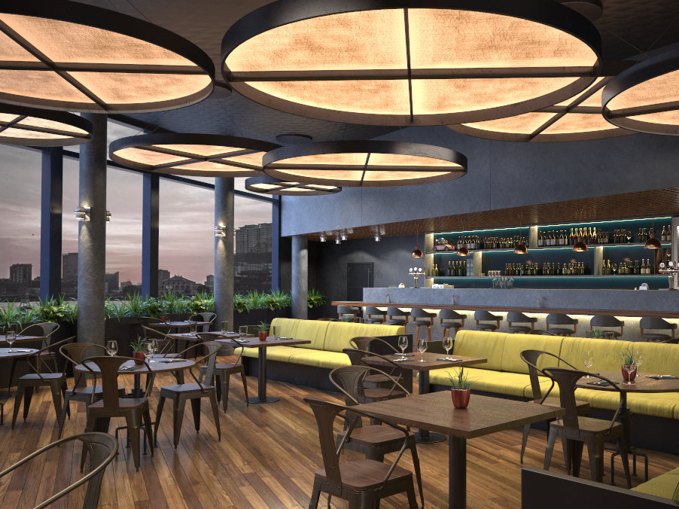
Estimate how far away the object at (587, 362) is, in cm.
517.8
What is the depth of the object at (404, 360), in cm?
625.7
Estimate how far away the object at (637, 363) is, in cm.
527.0
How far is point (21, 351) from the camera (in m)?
6.968
